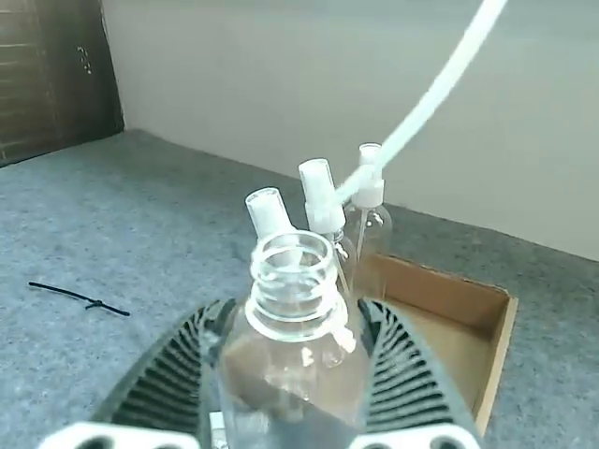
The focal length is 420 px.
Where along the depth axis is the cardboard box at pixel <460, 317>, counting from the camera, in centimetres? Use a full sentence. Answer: Looking through the camera, the cardboard box at pixel <460, 317> is about 34.1 cm away.
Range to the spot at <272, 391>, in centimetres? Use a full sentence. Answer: The range from the camera to the spot at <272, 391> is 10.3 cm.
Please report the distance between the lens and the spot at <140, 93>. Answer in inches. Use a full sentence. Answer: The camera is separated from the spot at <140, 93> by 27.0 in.
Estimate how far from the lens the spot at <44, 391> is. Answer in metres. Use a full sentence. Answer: The distance from the camera to the spot at <44, 391> is 0.281 m.
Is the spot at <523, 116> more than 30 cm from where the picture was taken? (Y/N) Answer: Y
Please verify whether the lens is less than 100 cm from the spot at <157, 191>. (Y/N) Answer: Y
